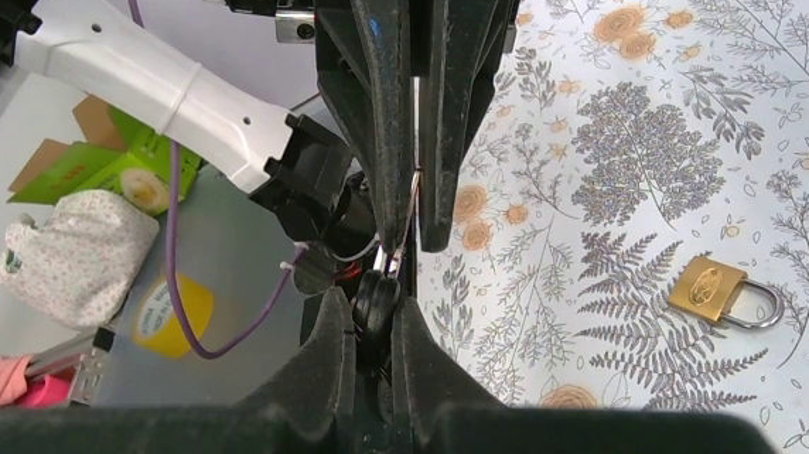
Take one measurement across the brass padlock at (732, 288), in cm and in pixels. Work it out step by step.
Physical size ~ 3.3 cm
Edges: (719, 322), (740, 271)
Size in the image = sqrt((740 - 719)**2 + (322 - 271)**2) = 55 px
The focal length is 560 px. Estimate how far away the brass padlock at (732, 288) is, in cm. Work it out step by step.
Depth = focal length * physical size / size in the image = 560 * 3.3 / 55 = 33.6 cm
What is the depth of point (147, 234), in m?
0.860
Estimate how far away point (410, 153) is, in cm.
12.7
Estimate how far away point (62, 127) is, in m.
2.463
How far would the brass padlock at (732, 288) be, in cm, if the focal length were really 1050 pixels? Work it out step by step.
Depth = focal length * physical size / size in the image = 1050 * 3.3 / 55 = 63.0 cm
